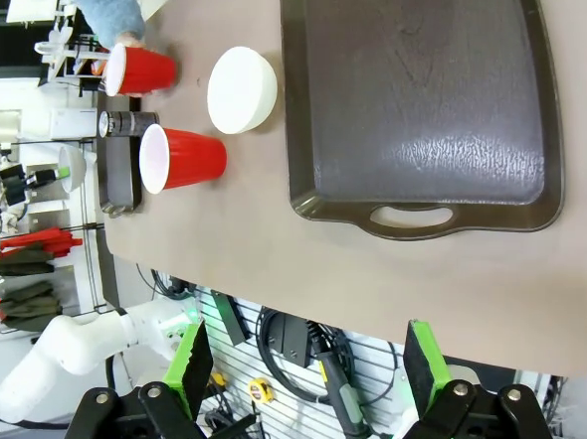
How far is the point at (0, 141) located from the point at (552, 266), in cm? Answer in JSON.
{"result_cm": 443.0}

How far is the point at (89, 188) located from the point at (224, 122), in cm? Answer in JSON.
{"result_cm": 407.3}

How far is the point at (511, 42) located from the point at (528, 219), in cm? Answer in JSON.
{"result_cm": 15.3}

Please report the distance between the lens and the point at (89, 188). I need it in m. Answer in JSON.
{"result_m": 3.787}

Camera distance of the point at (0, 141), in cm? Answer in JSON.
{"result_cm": 293.6}

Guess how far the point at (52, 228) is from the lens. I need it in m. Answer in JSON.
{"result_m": 3.508}

